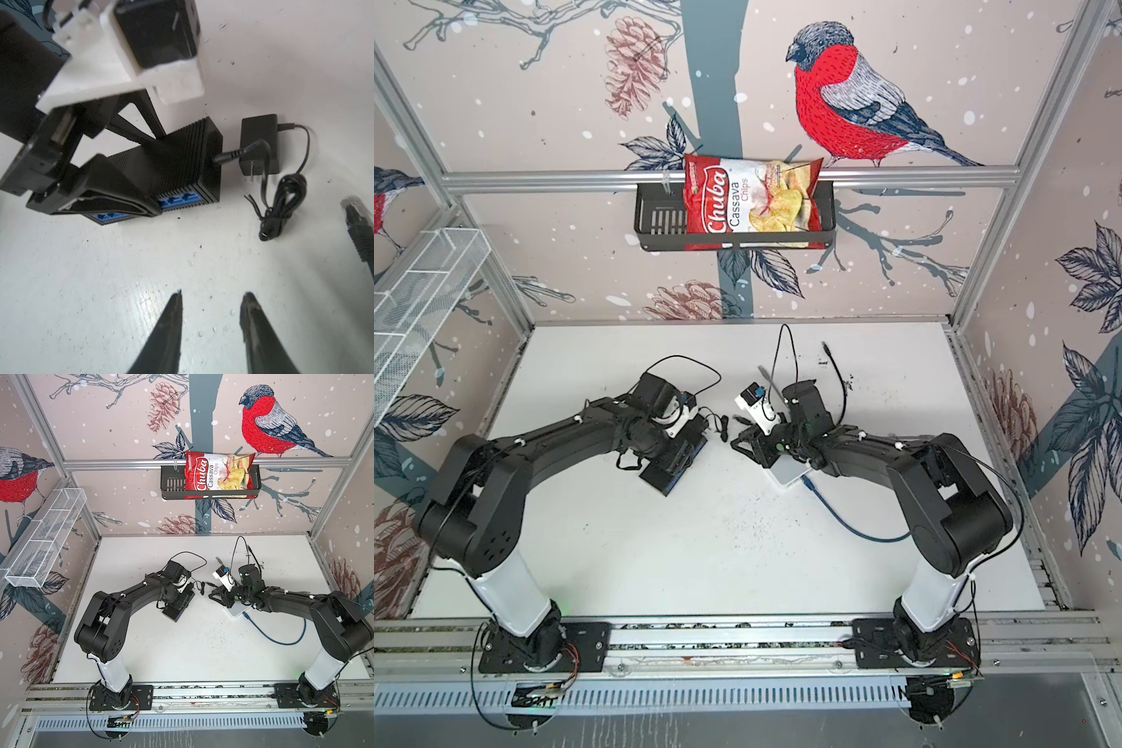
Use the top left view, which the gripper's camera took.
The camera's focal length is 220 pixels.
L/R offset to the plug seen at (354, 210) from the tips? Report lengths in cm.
10.8 right
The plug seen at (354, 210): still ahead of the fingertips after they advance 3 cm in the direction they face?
yes
